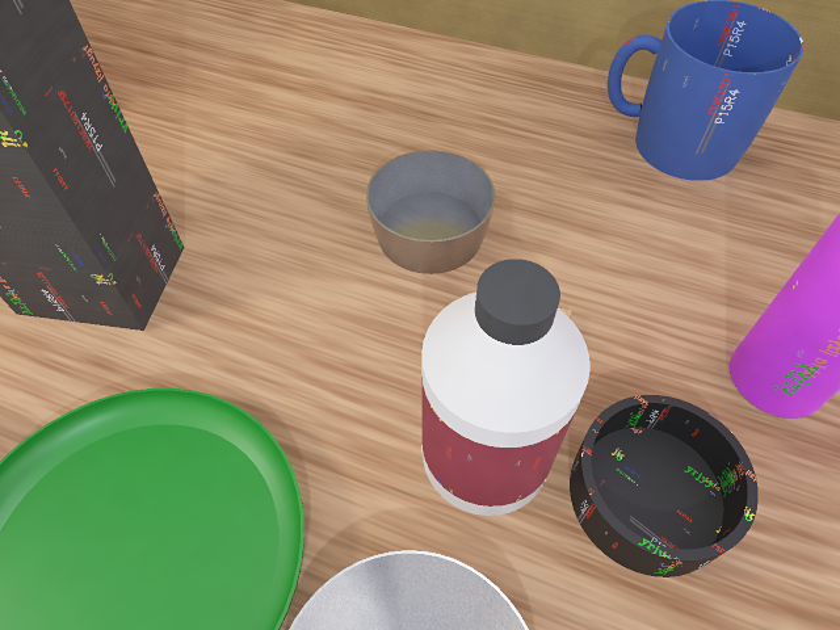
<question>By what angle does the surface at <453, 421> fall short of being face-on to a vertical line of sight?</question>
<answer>approx. 89 degrees</answer>
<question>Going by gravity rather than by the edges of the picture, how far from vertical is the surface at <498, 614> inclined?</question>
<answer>approx. 45 degrees</answer>
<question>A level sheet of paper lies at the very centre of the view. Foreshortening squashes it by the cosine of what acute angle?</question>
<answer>approx. 35 degrees</answer>
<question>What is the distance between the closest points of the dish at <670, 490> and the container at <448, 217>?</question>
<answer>approx. 135 millimetres</answer>
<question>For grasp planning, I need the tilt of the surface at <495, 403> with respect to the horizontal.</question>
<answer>approx. 53 degrees</answer>
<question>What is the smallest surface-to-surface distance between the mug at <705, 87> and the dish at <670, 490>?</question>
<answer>approx. 206 millimetres</answer>
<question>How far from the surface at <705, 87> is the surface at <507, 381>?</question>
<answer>approx. 284 millimetres</answer>
